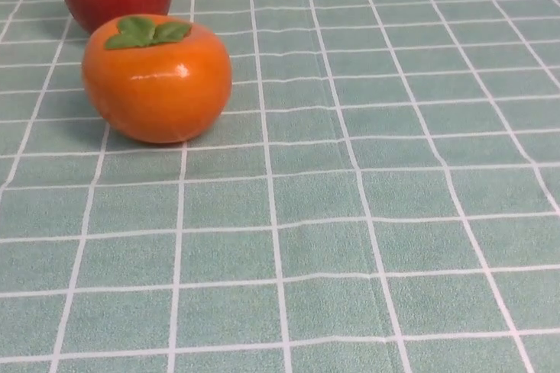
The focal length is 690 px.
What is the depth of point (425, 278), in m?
0.338
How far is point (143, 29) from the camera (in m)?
0.416
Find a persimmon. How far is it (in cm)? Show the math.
Pixel: (157, 80)
Endpoints: (82, 78), (231, 78)
Size in pixels = 231 - 82 = 149 px
True size ~ 8.9 cm
Depth = focal length * true size / size in pixels = 690 * 8.9 / 149 = 41.2 cm
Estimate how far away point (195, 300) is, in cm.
33.2
